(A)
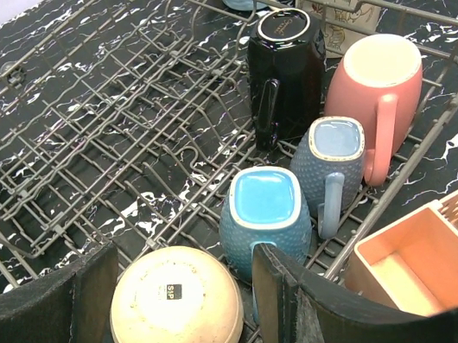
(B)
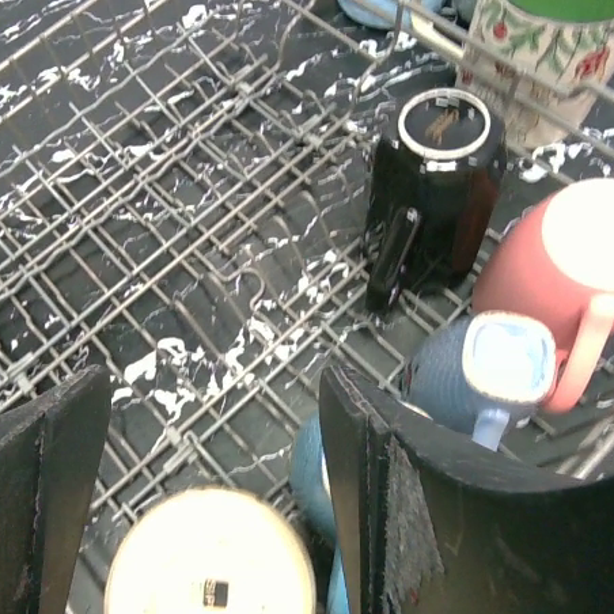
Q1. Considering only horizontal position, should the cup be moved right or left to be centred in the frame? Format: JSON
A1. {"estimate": "left"}

